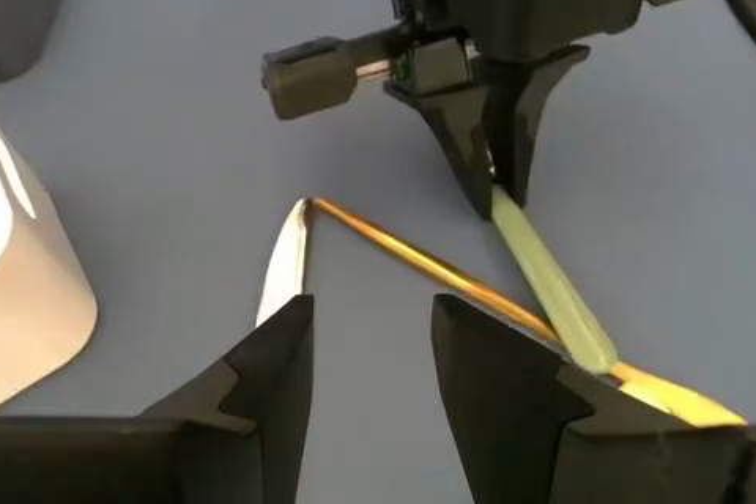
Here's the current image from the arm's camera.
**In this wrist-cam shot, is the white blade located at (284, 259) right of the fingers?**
no

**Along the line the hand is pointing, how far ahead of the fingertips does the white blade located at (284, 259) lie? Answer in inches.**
5.1 inches

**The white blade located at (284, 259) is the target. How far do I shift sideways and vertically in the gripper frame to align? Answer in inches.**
left by 1.2 inches, down by 1.7 inches

